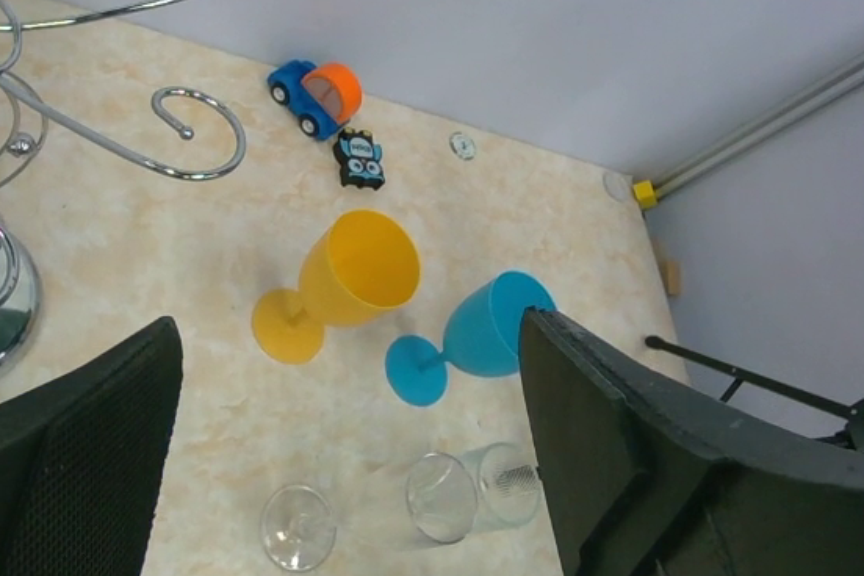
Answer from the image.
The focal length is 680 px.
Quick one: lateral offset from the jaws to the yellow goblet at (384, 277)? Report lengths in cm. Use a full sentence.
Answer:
The side offset from the fingertips to the yellow goblet at (384, 277) works out to 1.9cm to the right.
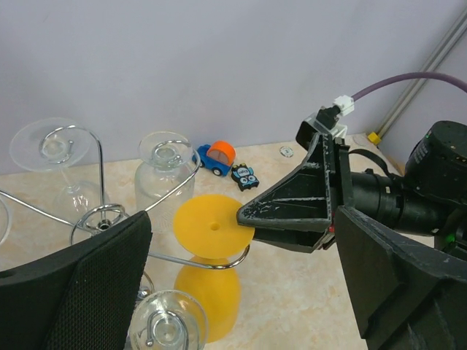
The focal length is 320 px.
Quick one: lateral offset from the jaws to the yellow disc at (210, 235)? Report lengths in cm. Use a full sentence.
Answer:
The side offset from the fingertips to the yellow disc at (210, 235) works out to 3.2cm to the left.
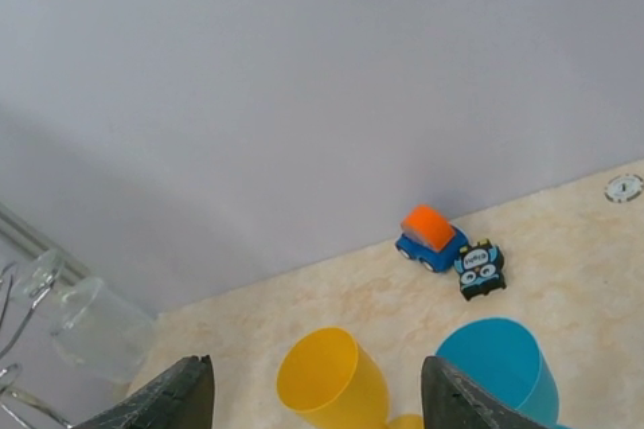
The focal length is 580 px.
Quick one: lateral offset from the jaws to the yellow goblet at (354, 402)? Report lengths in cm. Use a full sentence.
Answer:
The side offset from the fingertips to the yellow goblet at (354, 402) works out to 2.6cm to the right.
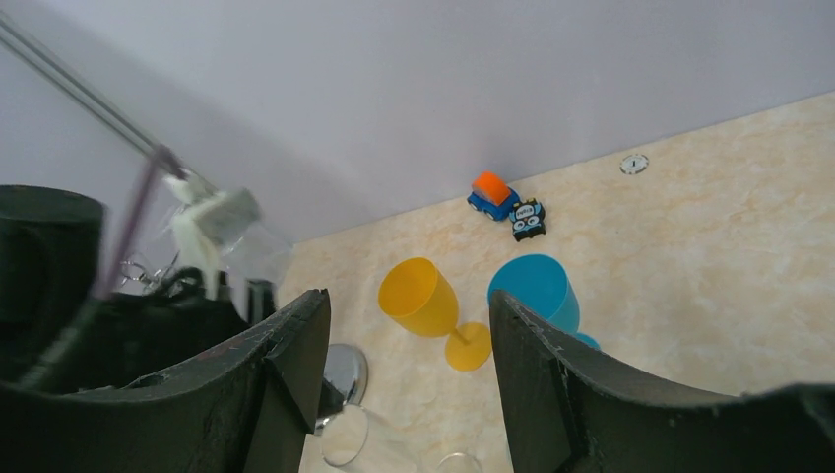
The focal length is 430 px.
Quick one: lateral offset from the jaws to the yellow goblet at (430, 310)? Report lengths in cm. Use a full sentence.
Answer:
The side offset from the fingertips to the yellow goblet at (430, 310) works out to 1.9cm to the right.
